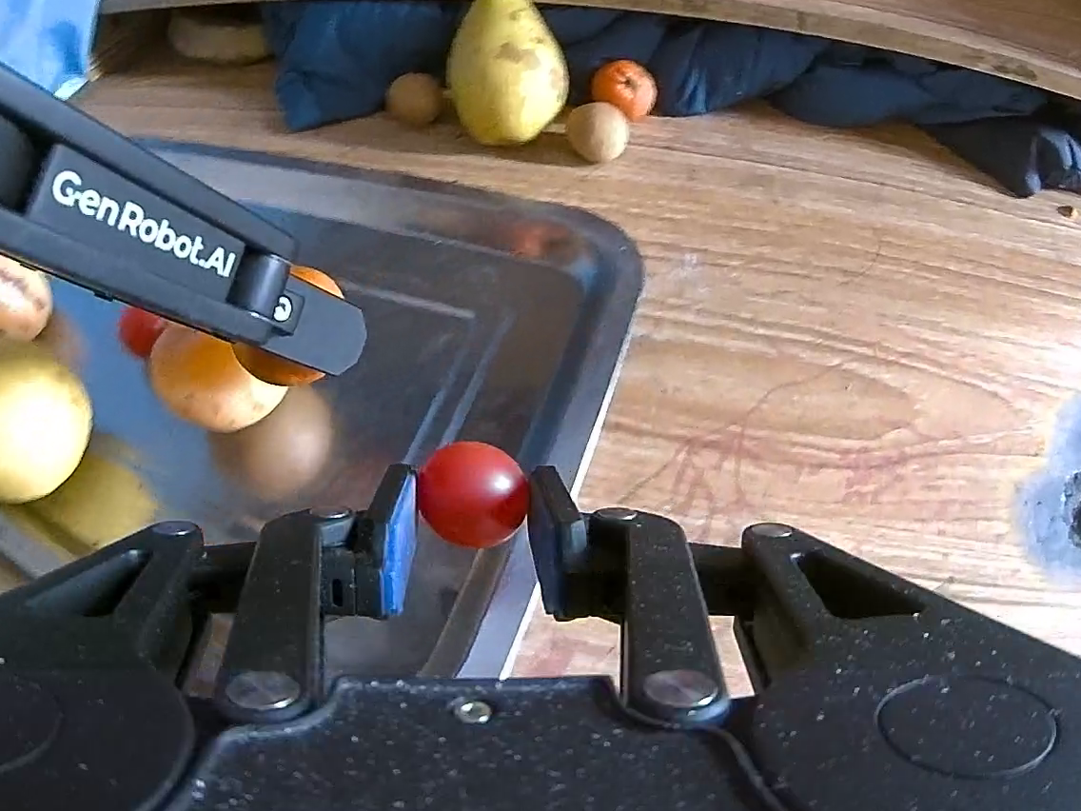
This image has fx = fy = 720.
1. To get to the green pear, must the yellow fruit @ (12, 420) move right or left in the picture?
Right.
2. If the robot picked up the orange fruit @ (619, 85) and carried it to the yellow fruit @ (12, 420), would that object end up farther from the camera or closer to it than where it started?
Closer.
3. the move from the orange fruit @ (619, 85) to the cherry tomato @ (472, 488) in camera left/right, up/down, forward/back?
Left 7 cm, down 14 cm and back 18 cm.
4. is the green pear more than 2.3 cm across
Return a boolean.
True
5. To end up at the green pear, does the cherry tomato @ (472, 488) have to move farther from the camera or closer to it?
Farther.
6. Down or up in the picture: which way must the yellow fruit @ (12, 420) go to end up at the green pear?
Up.
